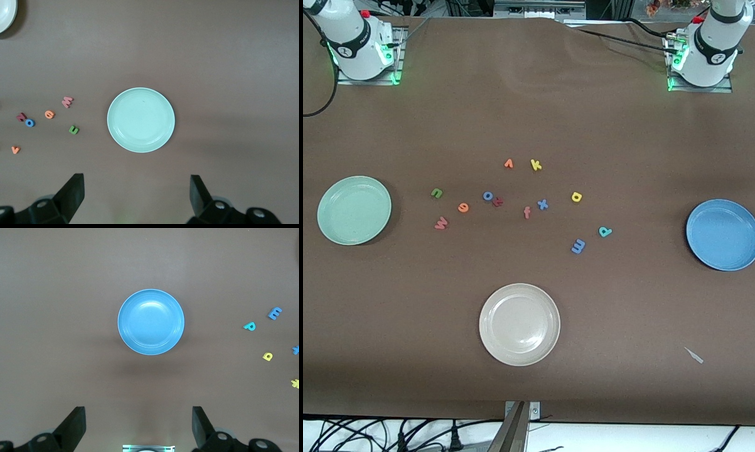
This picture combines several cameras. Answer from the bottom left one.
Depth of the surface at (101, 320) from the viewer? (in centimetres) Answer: Approximately 55.8 centimetres
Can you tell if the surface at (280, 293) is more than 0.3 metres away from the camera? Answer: Yes
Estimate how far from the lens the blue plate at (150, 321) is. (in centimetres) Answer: Approximately 55.4 centimetres
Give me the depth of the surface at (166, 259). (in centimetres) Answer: Approximately 52.0 centimetres
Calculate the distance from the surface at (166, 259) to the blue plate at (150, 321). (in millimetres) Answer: Approximately 183 millimetres
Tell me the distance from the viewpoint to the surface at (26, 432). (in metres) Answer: Approximately 0.648 metres
